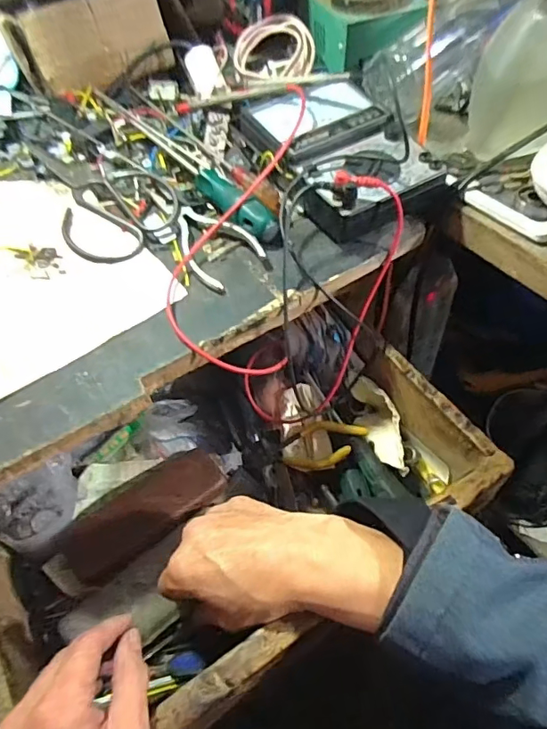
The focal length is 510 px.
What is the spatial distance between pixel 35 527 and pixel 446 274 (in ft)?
1.523

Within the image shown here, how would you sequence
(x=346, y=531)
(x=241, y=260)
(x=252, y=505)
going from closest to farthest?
1. (x=346, y=531)
2. (x=252, y=505)
3. (x=241, y=260)

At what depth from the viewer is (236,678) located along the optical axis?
325 mm

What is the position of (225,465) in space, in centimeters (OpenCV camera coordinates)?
(-4.7, 10.0, 50.7)

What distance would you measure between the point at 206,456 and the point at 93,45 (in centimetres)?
43.5

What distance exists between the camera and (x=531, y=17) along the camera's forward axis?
400mm

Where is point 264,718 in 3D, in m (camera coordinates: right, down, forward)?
(-0.009, 0.357, 0.517)

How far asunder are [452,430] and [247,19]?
0.473 meters

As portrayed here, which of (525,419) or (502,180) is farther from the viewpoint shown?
(525,419)

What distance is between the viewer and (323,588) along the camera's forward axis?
31.7cm

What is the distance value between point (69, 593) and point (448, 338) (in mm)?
595

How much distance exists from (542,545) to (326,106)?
0.574 m

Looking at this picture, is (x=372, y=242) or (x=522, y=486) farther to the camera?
(x=522, y=486)

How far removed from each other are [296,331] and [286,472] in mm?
145

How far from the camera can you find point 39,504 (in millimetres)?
446

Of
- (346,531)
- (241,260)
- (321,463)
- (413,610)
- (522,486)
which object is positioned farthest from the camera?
(522,486)

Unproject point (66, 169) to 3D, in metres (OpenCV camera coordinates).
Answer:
(-0.194, -0.183, 0.480)

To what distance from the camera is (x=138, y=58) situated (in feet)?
1.785

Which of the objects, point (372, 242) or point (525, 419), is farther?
point (525, 419)

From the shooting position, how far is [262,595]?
0.325 metres

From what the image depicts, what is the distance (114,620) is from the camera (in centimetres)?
33.5

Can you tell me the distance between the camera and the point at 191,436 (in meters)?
0.515

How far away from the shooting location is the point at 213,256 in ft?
1.417
